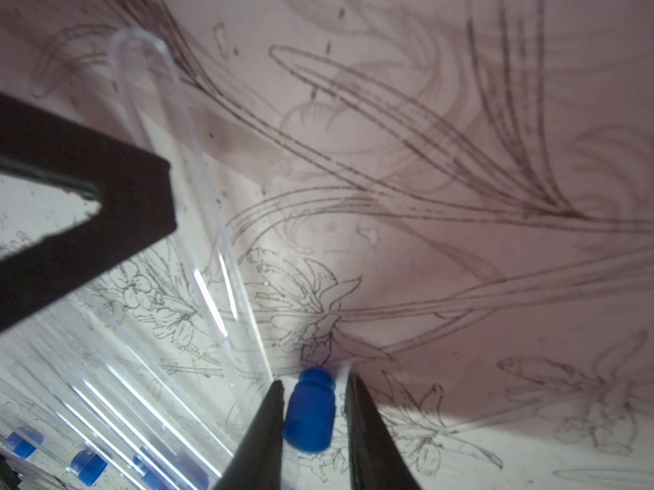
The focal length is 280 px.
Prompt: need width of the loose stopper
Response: 14 millimeters.

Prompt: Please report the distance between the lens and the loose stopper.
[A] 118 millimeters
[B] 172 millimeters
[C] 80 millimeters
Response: [C]

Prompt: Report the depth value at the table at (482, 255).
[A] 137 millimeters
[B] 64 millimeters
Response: [B]

